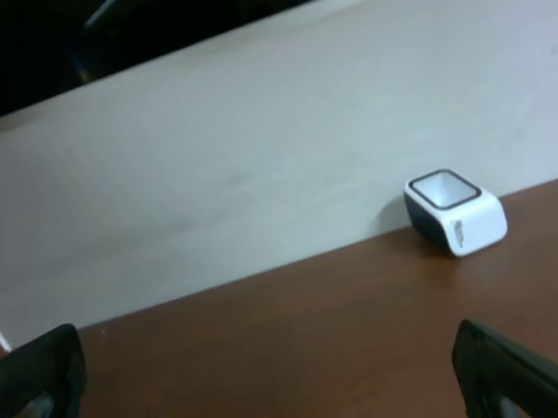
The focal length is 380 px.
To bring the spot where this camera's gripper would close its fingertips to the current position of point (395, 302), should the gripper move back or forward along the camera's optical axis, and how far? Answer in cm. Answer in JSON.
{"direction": "forward", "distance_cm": 37.8}

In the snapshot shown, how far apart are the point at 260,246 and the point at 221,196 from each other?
0.367 ft

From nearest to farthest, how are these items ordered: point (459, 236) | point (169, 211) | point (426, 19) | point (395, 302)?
1. point (395, 302)
2. point (459, 236)
3. point (426, 19)
4. point (169, 211)

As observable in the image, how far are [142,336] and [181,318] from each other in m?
0.066

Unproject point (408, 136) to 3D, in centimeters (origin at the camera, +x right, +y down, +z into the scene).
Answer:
(20.9, -11.7, 61.4)

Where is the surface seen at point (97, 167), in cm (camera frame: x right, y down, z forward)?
(-30.1, -6.8, 61.6)

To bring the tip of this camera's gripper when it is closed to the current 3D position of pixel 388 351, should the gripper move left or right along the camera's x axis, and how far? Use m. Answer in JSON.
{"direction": "right", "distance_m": 0.119}

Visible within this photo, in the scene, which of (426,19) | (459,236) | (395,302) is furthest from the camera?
(426,19)

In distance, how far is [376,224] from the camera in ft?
2.154

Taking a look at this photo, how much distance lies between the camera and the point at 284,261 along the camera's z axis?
67.3 centimetres

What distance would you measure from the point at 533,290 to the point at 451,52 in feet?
1.200

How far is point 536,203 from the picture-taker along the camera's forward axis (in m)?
0.589

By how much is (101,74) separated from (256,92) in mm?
259

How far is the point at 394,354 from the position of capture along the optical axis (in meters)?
0.391

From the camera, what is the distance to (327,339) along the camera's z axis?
44.7 cm

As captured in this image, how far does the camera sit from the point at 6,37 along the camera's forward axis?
59.5 cm

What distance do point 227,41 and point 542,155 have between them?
543 mm

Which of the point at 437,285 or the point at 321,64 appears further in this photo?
the point at 321,64

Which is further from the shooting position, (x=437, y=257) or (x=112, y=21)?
(x=112, y=21)

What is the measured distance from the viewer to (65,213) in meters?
0.638

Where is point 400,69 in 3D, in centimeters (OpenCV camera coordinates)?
(18.6, -21.5, 58.2)

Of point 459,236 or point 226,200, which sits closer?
point 459,236

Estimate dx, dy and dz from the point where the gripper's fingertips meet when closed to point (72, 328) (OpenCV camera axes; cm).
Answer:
(-4.7, -0.5, -0.6)

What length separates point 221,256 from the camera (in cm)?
66.6

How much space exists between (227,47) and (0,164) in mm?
423

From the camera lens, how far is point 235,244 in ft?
2.167

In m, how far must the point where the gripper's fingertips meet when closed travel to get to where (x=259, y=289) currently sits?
0.528
